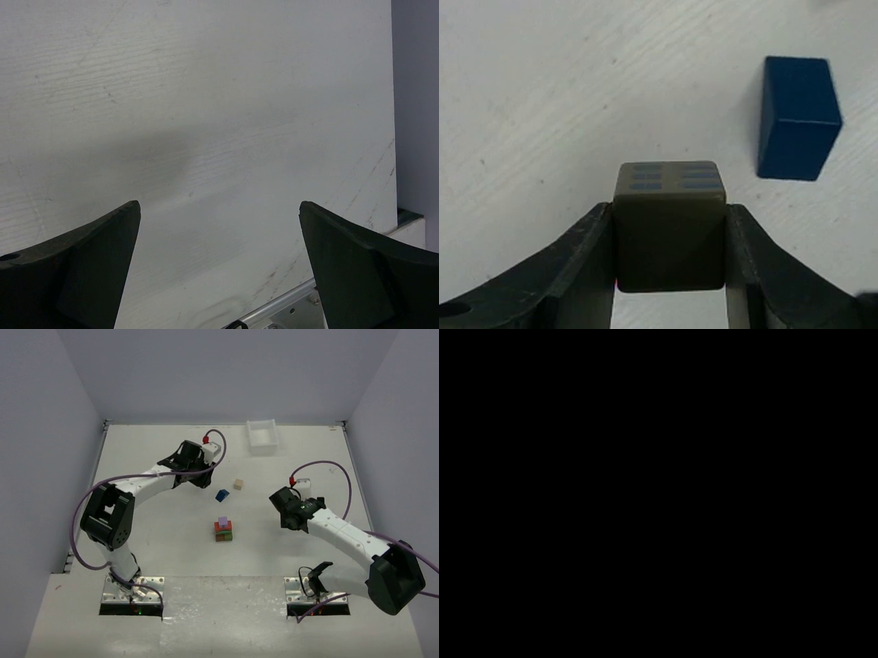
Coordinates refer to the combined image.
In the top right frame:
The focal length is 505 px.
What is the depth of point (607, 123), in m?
0.230
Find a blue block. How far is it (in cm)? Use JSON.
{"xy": [798, 118], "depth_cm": 20.6}
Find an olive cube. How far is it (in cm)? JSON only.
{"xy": [670, 212], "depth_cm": 14.0}
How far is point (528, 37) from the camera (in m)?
0.223
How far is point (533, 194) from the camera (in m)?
0.232
